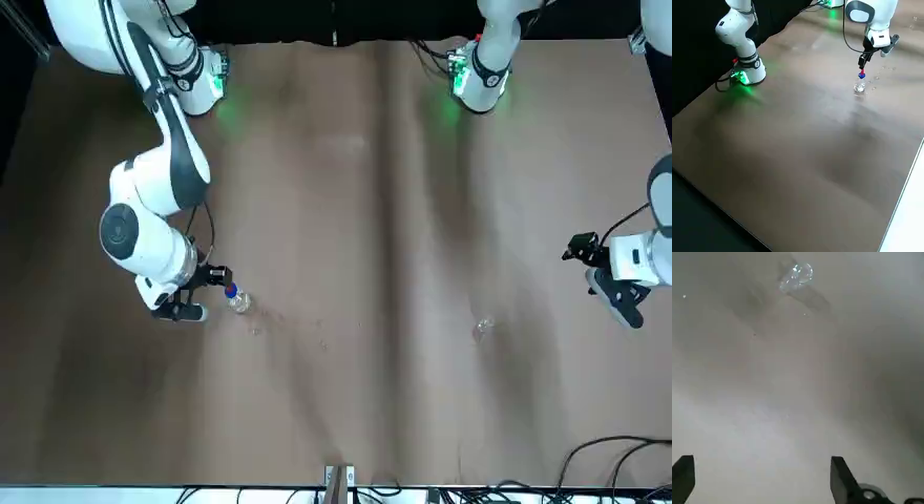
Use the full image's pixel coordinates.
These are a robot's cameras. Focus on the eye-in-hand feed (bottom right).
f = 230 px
I want to know how far the sample vial @ 796,277 is from the camera. I need it in centimeters.
Answer:
35.1 cm
the depth at the spot at pixel 835,303 (centimeters)?
Answer:
37.6 cm
Quick one: depth of the spot at pixel 836,451 (centimeters)?
Answer:
42.5 cm
Can you tell how much farther the camera is from the spot at pixel 913,316 than from the spot at pixel 717,267 (centimeters)?
Answer:
10.7 cm
